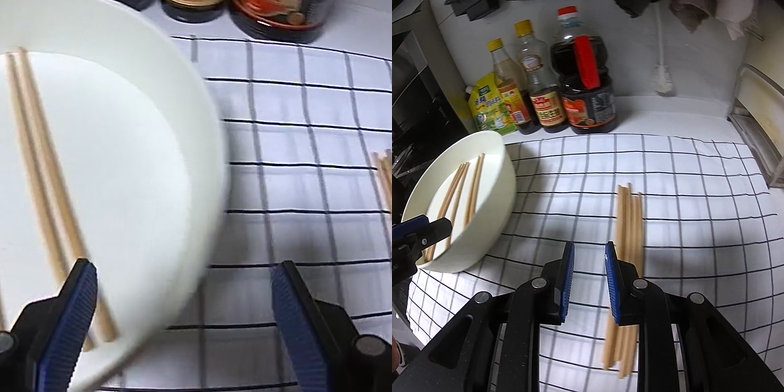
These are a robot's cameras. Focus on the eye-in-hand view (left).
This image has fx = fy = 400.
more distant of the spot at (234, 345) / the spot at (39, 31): The spot at (39, 31).
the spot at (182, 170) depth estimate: 9.8 in.
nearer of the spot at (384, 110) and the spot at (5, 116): The spot at (5, 116).
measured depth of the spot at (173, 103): 9.8 in.
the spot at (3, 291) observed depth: 7.9 in.
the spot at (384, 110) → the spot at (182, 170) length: 7.8 in.
